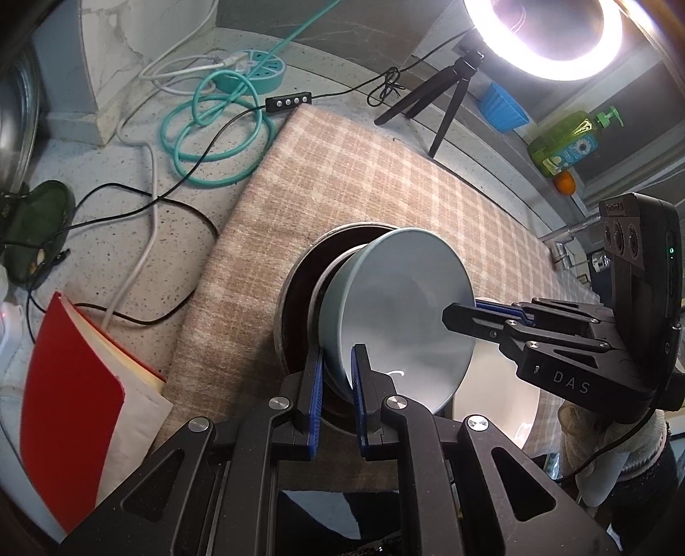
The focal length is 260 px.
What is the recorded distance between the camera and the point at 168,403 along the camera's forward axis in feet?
0.507

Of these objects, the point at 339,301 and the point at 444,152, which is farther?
the point at 444,152

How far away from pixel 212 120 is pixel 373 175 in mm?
219

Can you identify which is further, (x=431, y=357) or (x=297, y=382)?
(x=431, y=357)

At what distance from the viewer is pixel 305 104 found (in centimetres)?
28.3

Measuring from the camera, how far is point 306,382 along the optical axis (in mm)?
92

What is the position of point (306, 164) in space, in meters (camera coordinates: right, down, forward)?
(-0.033, -0.127, 0.257)

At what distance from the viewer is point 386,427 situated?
0.240 ft

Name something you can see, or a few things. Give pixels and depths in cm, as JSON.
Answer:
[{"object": "pale-blue bowl", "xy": [398, 308], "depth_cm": 17.1}]

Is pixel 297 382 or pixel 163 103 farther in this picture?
pixel 163 103

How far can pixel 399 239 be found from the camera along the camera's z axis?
147 mm

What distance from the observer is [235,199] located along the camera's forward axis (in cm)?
25.1

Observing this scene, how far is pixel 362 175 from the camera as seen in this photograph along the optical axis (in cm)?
28.0

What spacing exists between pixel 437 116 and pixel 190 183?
1.430 feet

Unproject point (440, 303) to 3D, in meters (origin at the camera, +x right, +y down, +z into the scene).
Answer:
(0.070, 0.013, 0.171)

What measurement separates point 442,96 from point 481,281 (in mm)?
344

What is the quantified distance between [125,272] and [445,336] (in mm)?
281

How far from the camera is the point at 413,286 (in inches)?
6.72
